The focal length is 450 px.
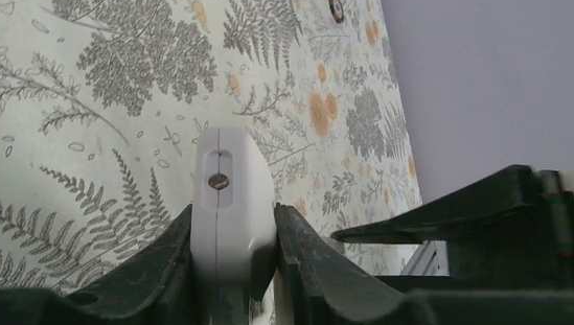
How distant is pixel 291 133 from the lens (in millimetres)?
412

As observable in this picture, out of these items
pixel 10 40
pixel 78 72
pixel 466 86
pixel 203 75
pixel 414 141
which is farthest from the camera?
pixel 414 141

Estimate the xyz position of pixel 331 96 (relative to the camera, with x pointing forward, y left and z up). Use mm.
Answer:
(517, -50, 75)

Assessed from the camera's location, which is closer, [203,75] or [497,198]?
[497,198]

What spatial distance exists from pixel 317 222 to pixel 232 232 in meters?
0.333

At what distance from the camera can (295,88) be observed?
43.6cm

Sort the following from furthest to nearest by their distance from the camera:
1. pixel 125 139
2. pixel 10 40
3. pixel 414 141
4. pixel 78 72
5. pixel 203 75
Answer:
pixel 414 141
pixel 203 75
pixel 125 139
pixel 78 72
pixel 10 40

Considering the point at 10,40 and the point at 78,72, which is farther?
the point at 78,72

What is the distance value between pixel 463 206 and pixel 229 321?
0.172 meters

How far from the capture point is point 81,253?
204mm

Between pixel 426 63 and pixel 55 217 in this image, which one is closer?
pixel 55 217

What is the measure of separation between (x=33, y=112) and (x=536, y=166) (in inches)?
29.93

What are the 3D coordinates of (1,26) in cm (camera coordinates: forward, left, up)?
(18.6, 12.5, 6.0)

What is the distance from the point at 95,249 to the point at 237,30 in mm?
215

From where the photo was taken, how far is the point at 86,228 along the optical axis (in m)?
0.209

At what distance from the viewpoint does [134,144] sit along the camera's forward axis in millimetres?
244

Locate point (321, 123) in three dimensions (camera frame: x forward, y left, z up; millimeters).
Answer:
(477, -35, 41)

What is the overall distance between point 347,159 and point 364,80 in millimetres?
154

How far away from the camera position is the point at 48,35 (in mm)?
206

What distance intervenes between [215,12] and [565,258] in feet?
0.883

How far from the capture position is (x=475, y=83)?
77.2cm

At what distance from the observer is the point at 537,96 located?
73.6cm

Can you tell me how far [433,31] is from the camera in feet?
2.583
